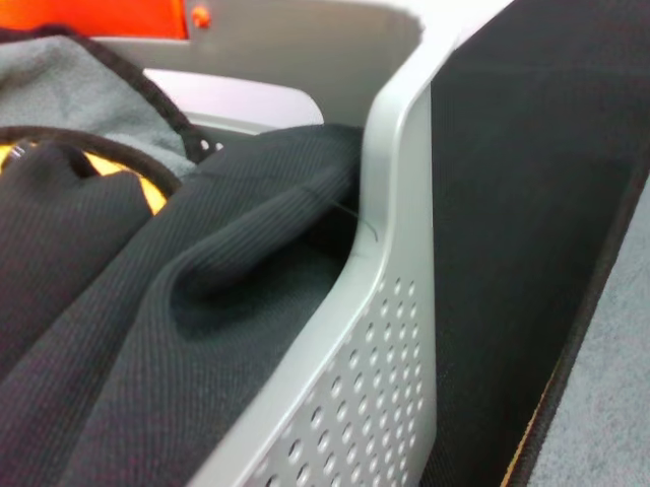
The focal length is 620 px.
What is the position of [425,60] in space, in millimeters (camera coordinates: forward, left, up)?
(159, -27, 48)

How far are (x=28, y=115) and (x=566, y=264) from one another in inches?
11.65

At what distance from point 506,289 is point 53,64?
0.263 m

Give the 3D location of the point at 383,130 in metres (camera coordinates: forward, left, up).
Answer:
(0.141, -0.015, 0.026)

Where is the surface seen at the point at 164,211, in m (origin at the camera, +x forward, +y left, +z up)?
(0.144, 0.036, 0.008)

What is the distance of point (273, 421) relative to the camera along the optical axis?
119 millimetres

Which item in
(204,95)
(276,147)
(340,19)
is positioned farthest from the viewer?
(204,95)

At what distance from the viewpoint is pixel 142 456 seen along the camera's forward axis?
10.0 cm

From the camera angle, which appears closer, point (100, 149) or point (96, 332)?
point (96, 332)

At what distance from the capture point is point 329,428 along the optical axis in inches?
6.36

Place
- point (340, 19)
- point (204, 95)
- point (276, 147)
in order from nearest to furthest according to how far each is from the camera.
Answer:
point (276, 147)
point (340, 19)
point (204, 95)

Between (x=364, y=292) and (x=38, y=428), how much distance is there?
72 mm

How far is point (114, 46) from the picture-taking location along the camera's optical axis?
29.4cm

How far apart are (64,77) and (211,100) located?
0.224ft

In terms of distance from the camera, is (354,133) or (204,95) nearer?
(354,133)

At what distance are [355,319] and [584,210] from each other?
0.983 ft

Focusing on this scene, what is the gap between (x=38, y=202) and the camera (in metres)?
0.136

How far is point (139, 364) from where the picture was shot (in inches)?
4.16

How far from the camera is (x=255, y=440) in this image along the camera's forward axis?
0.379ft

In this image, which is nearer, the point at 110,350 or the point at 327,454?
the point at 110,350

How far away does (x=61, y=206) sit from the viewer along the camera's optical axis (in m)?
0.136

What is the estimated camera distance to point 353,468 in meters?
0.187

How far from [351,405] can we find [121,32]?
0.211 metres
